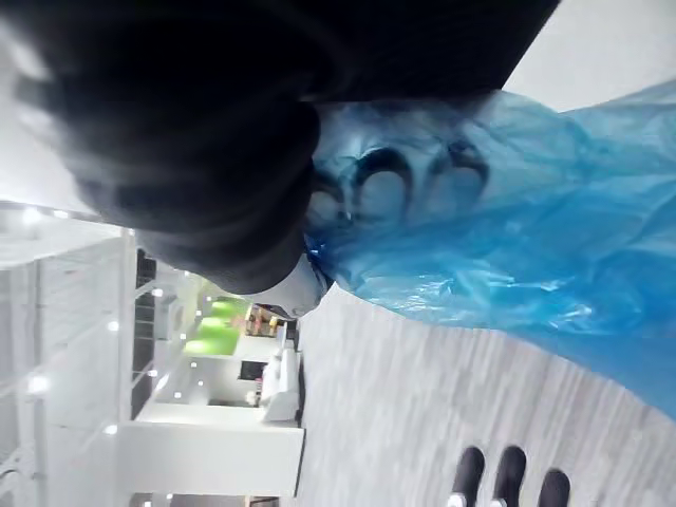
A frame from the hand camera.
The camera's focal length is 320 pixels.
The actual distance between pixel (351, 145) and pixel (515, 225) is close to 71 mm.
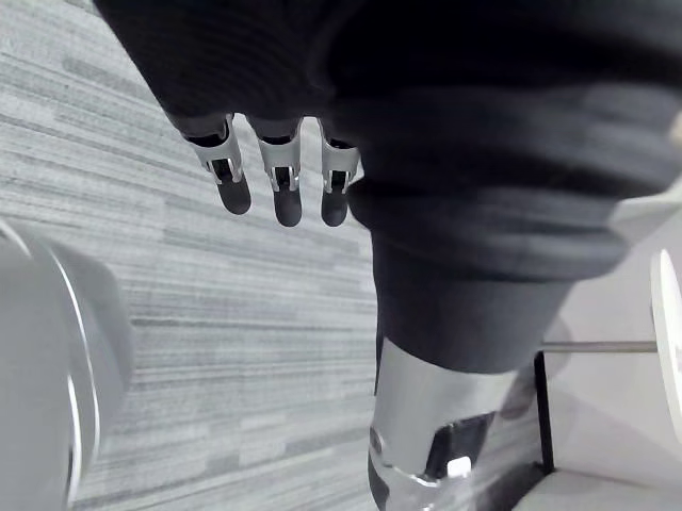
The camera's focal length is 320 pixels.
The actual distance between pixel (180, 440) and pixel (208, 289) is close to 259 mm.
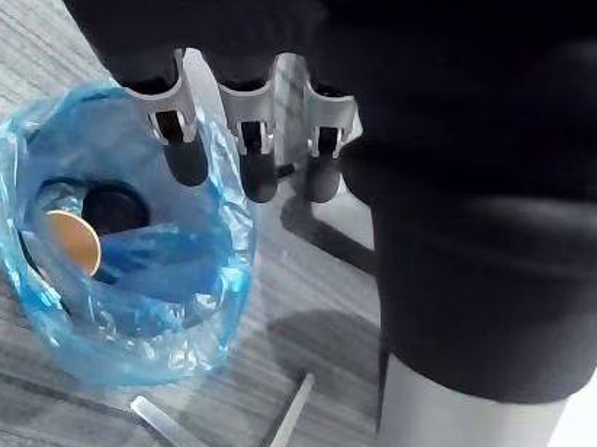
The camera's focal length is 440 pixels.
The actual distance between pixel (6, 446) and pixel (439, 436) is close to 648 mm.
